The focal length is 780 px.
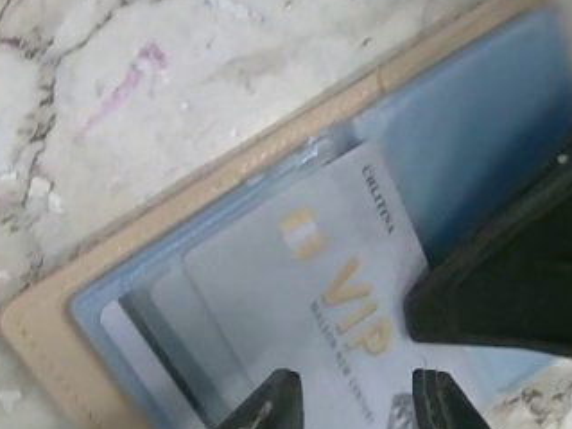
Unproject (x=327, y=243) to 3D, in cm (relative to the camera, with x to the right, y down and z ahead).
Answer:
(1.0, 0.7, 18.7)

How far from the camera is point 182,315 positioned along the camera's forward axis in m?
0.17

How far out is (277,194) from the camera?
0.18 meters

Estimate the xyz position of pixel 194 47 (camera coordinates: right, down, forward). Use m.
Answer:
(-0.019, -0.036, 0.176)

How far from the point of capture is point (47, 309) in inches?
6.59

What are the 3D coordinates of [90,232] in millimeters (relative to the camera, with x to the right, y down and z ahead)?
(-40, 4, 172)

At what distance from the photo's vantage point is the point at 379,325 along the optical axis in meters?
0.20

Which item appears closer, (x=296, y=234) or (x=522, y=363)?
(x=296, y=234)

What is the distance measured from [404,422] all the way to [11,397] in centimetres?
9.6

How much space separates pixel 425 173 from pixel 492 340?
4.5 cm

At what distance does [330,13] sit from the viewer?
7.43 inches

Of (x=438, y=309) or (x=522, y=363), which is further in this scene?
(x=522, y=363)

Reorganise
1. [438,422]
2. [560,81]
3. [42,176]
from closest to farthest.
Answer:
[438,422] → [42,176] → [560,81]

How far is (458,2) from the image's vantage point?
0.20 metres

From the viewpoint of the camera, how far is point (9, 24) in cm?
16.1

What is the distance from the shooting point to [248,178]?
0.18 metres

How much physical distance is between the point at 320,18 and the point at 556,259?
0.258 ft

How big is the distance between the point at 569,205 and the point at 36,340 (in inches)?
4.55

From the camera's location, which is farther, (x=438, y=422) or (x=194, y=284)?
(x=194, y=284)

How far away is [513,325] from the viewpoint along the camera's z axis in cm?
18.0

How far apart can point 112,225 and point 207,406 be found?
46 millimetres

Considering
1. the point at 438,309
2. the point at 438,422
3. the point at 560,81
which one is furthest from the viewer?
the point at 560,81

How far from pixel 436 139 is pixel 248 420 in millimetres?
106
